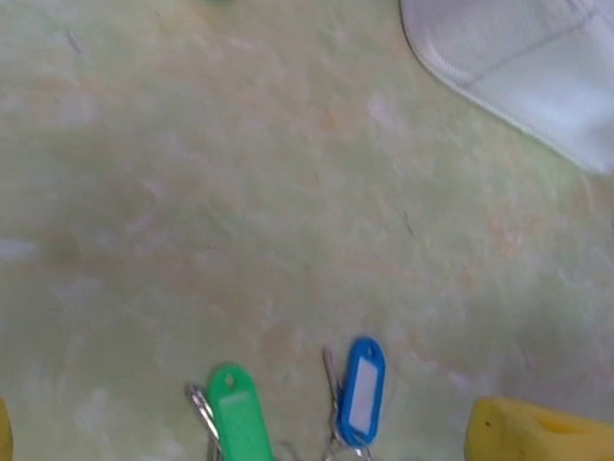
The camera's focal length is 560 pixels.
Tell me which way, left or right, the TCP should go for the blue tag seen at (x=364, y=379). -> right
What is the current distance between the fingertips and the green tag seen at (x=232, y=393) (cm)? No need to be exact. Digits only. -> 12
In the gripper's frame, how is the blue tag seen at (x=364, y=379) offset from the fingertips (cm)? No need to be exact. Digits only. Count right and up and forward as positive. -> (6, -11, 11)
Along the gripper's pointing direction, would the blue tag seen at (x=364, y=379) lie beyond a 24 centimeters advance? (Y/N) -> N
